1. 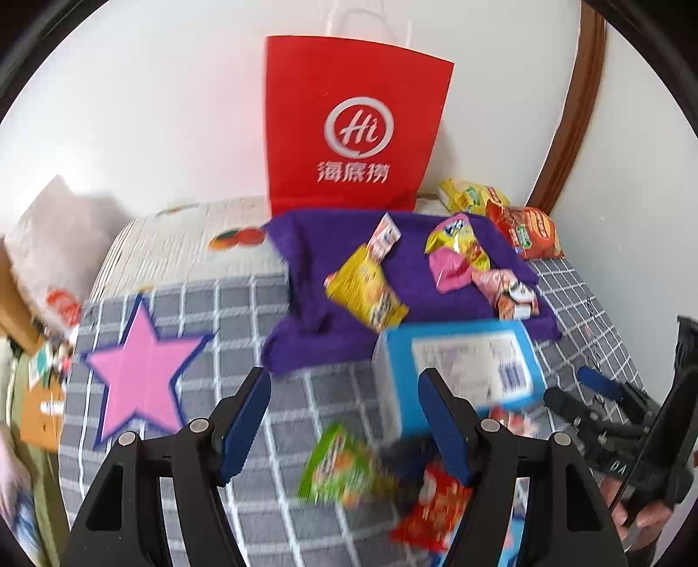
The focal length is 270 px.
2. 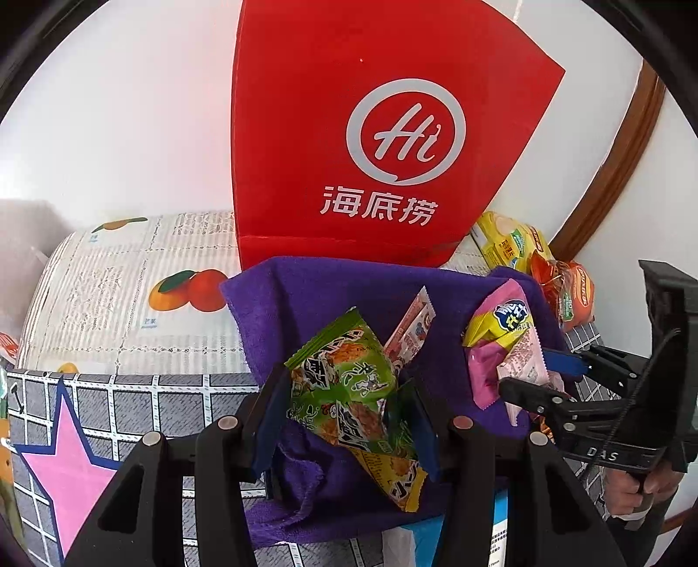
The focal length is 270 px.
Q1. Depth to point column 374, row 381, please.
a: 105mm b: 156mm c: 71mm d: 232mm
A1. a

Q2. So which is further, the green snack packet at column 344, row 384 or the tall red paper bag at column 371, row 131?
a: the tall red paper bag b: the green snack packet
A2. a

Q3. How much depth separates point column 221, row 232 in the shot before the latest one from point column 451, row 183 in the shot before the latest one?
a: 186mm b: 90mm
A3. b

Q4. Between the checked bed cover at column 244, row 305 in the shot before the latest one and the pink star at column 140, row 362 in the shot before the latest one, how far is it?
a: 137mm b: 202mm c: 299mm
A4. a

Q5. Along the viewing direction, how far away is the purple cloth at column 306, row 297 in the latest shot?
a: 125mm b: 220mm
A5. b

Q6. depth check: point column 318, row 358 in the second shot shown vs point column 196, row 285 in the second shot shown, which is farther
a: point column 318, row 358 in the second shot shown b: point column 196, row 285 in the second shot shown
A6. b

